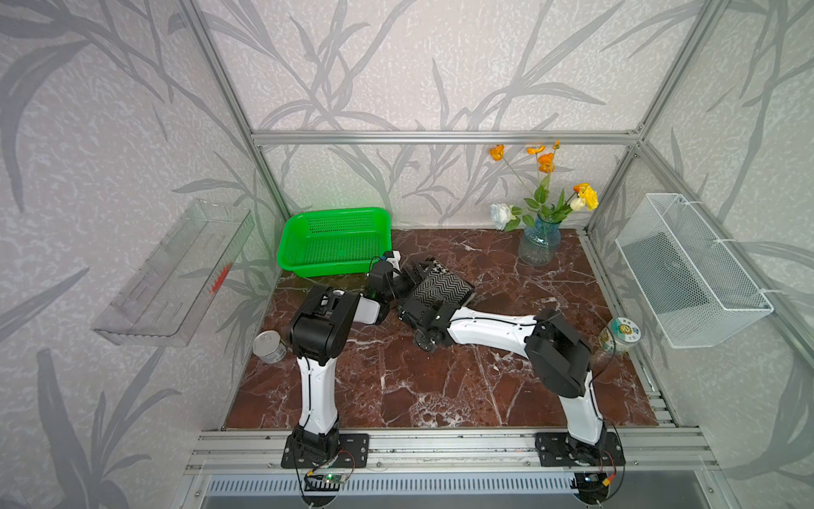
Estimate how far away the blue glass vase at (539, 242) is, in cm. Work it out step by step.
Endpoints: (519, 237), (559, 246)
Actual span ≈ 13.1 cm
Apparent span = √((559 - 519)² + (246 - 237)²) = 41 px
Focal length ≈ 310 px
Distance = focal length × actual span / apparent span = 310 × 13.1 / 41 = 99.0 cm
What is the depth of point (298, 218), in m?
1.153
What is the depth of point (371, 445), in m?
0.776
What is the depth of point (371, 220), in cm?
119.3
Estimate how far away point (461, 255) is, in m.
1.159
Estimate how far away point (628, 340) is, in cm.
84.9
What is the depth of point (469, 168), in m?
1.078
